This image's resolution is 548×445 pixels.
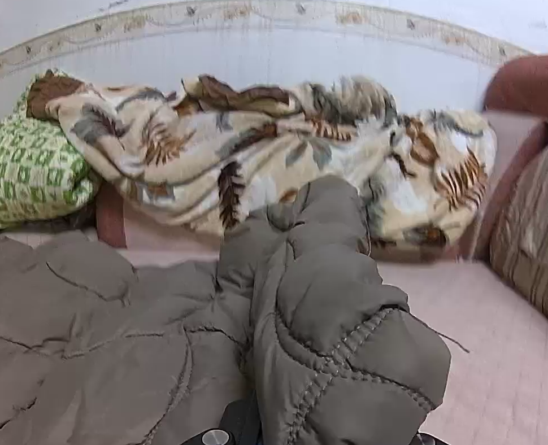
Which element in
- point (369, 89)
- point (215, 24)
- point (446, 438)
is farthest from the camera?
point (215, 24)

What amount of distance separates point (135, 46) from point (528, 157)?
1053mm

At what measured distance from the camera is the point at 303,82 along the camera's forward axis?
80.4 centimetres

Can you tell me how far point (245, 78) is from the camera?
895 millimetres

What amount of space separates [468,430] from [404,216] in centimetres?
41.8

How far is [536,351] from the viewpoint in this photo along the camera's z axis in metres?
0.365

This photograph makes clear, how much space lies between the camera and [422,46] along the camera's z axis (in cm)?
83.3

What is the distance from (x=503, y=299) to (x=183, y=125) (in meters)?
0.734

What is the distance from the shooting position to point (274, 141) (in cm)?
68.5

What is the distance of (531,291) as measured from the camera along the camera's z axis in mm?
505

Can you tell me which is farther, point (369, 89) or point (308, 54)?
point (308, 54)

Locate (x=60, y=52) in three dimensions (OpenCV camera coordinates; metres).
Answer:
(-0.693, -0.575, 0.870)

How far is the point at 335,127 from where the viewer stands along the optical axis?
76.7cm

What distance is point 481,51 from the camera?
0.816 meters

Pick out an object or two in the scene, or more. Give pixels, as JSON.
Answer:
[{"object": "jacket", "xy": [343, 345]}]

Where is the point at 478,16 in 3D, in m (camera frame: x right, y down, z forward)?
(0.578, -0.664, 0.782)

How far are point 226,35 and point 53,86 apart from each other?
486 mm

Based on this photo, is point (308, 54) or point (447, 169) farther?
point (308, 54)
